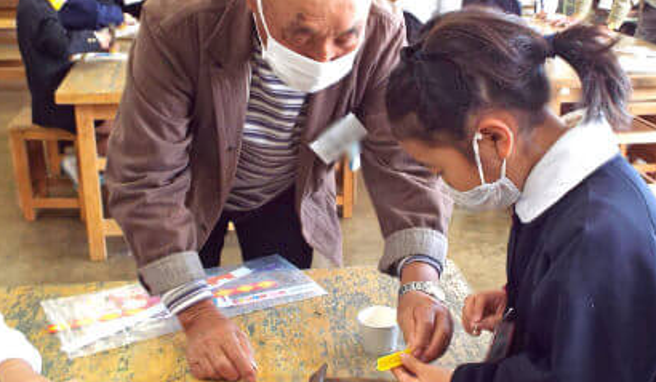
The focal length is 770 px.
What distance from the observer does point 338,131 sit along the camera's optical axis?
148cm

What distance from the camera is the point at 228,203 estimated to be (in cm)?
166

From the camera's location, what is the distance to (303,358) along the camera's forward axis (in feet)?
3.85

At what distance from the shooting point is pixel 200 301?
1.24m

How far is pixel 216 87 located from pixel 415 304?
496 millimetres

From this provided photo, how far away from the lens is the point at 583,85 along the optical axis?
0.92 m

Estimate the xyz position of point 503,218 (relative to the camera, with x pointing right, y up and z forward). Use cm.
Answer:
(84, -13, 366)

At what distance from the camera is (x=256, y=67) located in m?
1.39

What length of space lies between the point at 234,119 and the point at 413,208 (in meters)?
0.36

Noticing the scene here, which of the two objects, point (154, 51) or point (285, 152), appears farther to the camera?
point (285, 152)

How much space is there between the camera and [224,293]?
1.38 m

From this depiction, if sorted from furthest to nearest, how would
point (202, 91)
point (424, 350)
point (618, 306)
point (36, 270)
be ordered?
1. point (36, 270)
2. point (202, 91)
3. point (424, 350)
4. point (618, 306)

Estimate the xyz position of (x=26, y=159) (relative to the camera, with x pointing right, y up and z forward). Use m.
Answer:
(-1.29, 0.14, 3.43)

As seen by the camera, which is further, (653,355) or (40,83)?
(40,83)

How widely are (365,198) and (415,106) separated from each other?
2.99 metres

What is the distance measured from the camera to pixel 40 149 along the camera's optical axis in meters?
4.07

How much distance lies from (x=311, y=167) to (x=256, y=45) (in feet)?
0.98

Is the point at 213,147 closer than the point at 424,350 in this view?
No

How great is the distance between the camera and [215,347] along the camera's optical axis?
114 centimetres

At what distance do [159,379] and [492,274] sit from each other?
2.13 m

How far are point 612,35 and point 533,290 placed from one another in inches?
12.8

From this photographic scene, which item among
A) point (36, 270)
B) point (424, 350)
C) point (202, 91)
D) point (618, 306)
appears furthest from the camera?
point (36, 270)

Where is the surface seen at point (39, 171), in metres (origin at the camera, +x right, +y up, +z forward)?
(-1.34, 0.09, 3.74)
